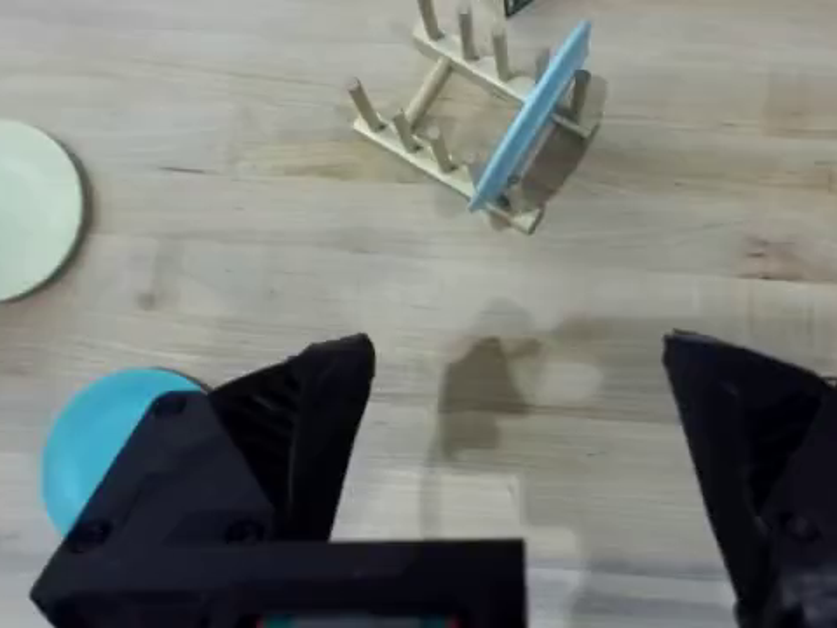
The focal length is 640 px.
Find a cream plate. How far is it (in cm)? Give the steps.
Pixel: (16, 208)
Endpoints: (16, 122), (16, 295)
Span in pixels = 295 - 122 = 173 px
True span ≈ 11.2 cm
Distance = focal length · true span / span in pixels = 640 · 11.2 / 173 = 41.4 cm
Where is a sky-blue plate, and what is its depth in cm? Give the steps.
Pixel: (102, 412)
Endpoints: (42, 493), (158, 370)
Span in pixels = √((158 - 42)² + (493 - 370)²) = 169 px
True span ≈ 9.7 cm
Distance = focal length · true span / span in pixels = 640 · 9.7 / 169 = 36.7 cm
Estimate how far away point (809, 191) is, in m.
0.395
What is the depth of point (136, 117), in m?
0.407
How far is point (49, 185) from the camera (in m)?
0.402
